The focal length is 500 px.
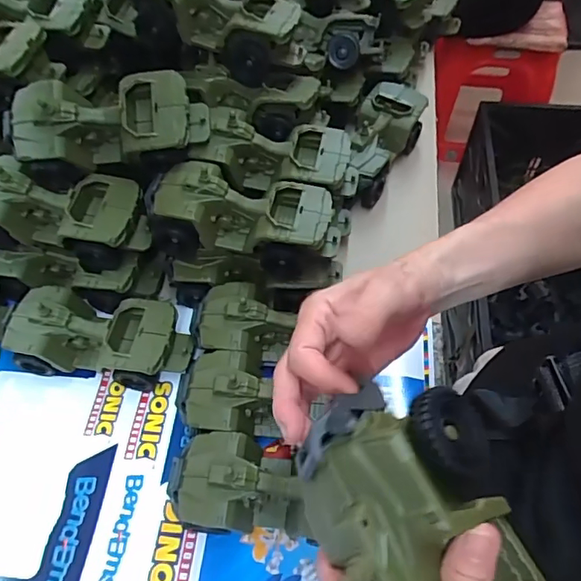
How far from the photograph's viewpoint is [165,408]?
53.0 cm

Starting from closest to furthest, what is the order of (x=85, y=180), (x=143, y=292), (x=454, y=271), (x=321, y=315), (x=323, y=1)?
(x=321, y=315) → (x=454, y=271) → (x=85, y=180) → (x=143, y=292) → (x=323, y=1)

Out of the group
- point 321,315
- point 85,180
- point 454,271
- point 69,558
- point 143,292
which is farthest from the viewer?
point 143,292

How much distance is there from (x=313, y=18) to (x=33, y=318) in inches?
20.23

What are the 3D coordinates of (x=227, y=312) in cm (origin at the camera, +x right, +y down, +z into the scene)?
(-6.4, 2.2, 50.7)

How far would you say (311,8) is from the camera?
68.2cm

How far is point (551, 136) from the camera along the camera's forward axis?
4.422ft

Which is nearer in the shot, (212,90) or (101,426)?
(101,426)

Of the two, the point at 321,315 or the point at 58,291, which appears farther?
the point at 58,291

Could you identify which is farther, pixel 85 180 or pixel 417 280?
pixel 85 180

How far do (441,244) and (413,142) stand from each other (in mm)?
417

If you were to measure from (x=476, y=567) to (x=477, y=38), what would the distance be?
49.25 inches

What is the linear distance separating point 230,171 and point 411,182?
0.311 metres

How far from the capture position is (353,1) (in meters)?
0.658

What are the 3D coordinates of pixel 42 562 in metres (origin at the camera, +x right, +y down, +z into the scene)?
(-0.226, 0.249, 0.457)

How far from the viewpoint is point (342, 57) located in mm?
658

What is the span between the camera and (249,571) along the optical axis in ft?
1.470

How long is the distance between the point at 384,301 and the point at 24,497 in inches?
16.94

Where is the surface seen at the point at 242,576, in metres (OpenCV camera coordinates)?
(-0.043, 0.256, 0.445)

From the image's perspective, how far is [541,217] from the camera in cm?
34.0

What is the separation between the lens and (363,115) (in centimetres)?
67.8

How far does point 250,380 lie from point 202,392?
0.046m

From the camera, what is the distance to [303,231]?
47.7cm
